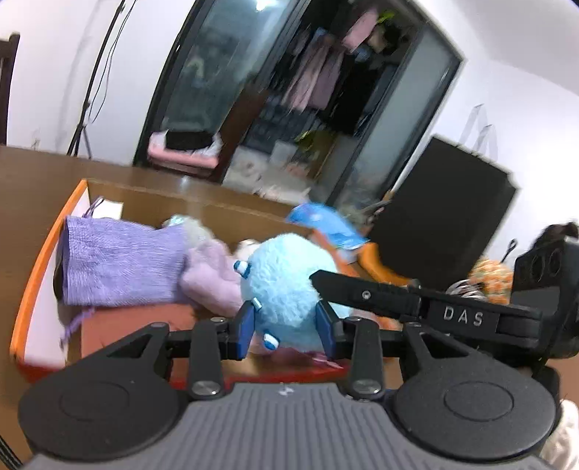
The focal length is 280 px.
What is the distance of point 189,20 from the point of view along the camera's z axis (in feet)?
3.891

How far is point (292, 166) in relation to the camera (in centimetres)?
359.1

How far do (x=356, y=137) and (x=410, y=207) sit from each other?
9.136 ft

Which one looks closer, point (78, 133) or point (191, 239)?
point (191, 239)

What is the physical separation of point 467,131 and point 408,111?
0.738m

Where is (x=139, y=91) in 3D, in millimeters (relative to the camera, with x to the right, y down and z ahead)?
(-869, -843, 1274)

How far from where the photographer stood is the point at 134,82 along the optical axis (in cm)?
122.7

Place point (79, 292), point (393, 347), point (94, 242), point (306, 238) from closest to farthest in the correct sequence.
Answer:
1. point (393, 347)
2. point (79, 292)
3. point (94, 242)
4. point (306, 238)

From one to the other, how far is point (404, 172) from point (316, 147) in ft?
4.840

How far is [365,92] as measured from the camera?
2.890 metres

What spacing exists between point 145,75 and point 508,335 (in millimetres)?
1765

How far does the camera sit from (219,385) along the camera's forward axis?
0.060 metres

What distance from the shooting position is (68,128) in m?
1.178

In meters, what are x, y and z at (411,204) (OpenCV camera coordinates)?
(0.273, -0.069, 0.572)

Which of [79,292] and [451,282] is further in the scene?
[451,282]

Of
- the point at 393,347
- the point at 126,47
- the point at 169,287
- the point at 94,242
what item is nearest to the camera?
the point at 393,347

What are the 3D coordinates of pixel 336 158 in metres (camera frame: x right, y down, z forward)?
(0.593, -0.956, 3.327)

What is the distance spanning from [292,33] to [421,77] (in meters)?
1.267

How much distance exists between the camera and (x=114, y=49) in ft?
3.384

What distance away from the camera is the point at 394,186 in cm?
252.2

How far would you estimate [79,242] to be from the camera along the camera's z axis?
0.537ft

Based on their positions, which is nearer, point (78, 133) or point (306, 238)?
point (306, 238)

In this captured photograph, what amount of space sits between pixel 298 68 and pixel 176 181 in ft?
9.199
